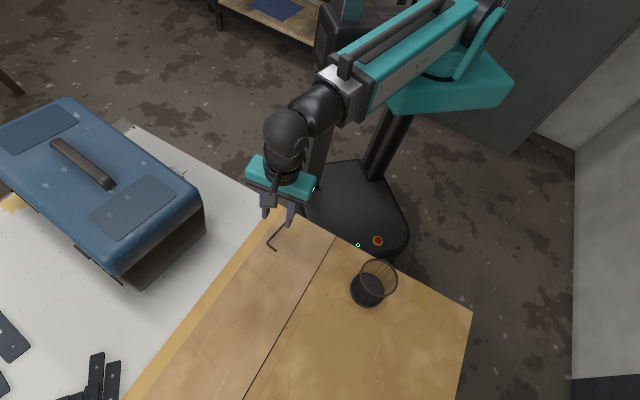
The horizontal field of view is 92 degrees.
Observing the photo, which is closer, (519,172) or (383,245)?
(383,245)

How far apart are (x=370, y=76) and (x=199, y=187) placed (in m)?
0.531

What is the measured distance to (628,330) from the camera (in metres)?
1.336

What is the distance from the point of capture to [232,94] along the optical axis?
2.167m

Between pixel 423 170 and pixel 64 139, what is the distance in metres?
1.885

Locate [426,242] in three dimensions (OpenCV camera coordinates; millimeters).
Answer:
(606, 242, 1759)

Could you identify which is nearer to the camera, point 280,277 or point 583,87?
point 280,277

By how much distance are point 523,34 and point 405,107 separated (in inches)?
58.85

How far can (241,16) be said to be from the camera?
2359 mm

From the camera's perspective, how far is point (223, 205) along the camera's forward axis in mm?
794

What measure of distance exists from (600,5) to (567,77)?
366 millimetres

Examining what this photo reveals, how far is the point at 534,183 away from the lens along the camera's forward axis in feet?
7.134

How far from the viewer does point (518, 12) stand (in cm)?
167.3

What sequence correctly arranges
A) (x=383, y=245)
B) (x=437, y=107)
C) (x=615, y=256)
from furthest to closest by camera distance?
1. (x=615, y=256)
2. (x=383, y=245)
3. (x=437, y=107)

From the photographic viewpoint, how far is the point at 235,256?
0.721 m

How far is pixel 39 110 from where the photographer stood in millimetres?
641

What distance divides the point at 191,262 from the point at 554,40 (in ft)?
6.919

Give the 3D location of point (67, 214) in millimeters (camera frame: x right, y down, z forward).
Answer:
(-434, 25, 531)

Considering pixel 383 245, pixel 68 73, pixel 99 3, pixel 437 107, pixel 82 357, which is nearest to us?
pixel 82 357

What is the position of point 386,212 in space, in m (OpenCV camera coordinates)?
(0.321, 0.060, 1.494)

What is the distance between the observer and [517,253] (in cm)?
182.1

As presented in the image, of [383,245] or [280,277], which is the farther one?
[383,245]

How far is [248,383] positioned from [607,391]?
1.566m
